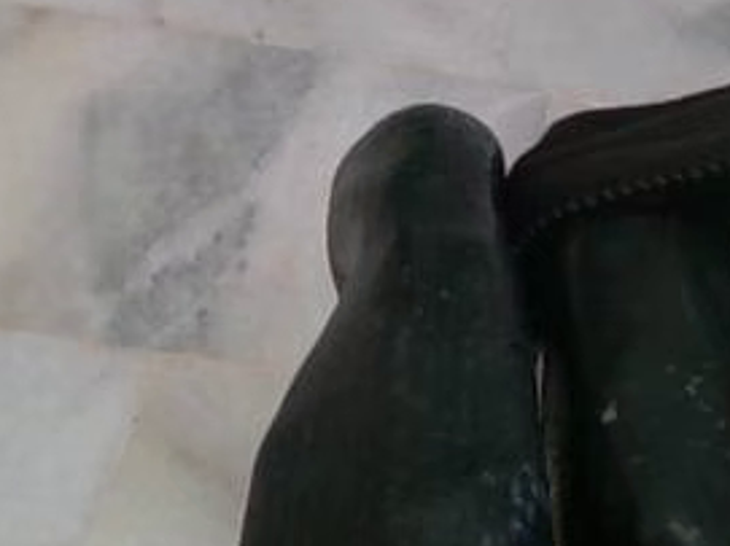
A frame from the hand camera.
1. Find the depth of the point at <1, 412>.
approximately 27.9 in
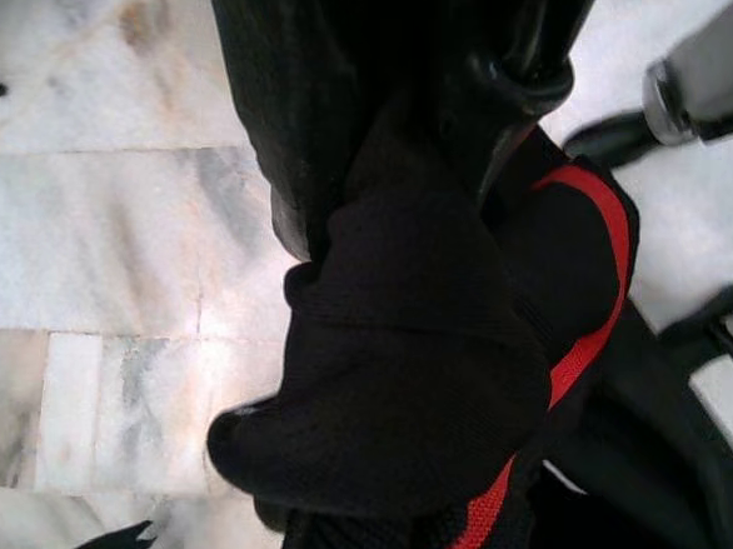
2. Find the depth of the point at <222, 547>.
approximately 32.4 in
